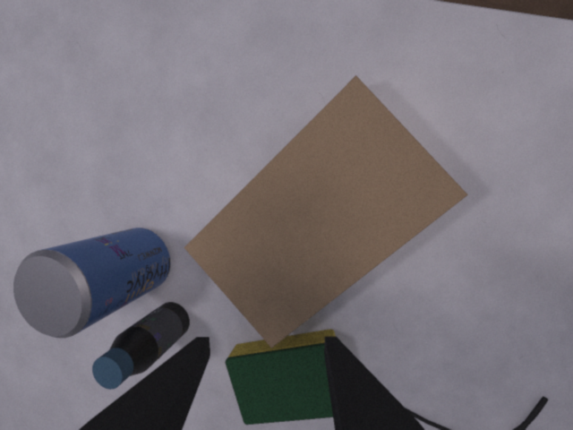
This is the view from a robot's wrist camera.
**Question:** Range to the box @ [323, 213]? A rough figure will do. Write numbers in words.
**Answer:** Two hundred thirty-nine millimetres.

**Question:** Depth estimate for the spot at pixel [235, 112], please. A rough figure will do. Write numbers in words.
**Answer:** Two hundred eighty-four millimetres.

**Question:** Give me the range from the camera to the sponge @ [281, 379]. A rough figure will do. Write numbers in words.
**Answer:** Two hundred seventy-seven millimetres.

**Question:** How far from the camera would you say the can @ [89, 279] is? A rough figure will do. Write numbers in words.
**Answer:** Two hundred twenty millimetres.

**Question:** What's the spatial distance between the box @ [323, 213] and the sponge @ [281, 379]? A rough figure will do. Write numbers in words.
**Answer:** One hundred seventy-two millimetres.

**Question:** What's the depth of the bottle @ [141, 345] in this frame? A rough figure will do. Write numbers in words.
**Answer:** Two hundred fifty-nine millimetres.

